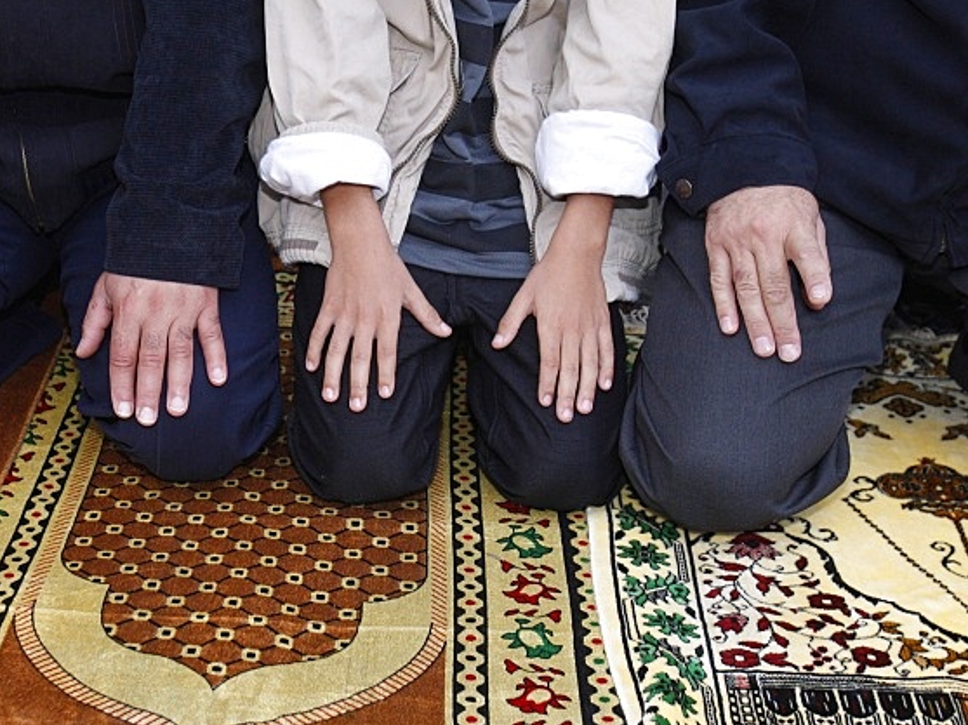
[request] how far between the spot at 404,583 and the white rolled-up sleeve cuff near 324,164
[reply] 0.35m
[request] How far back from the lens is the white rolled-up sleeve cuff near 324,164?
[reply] 1.57m
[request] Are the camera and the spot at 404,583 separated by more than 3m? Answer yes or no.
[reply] no
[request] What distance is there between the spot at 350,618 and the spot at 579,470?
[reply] 0.25m
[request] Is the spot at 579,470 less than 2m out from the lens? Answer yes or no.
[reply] yes
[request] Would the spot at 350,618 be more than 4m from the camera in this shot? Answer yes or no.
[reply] no
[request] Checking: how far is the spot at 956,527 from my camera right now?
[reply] 1.66m
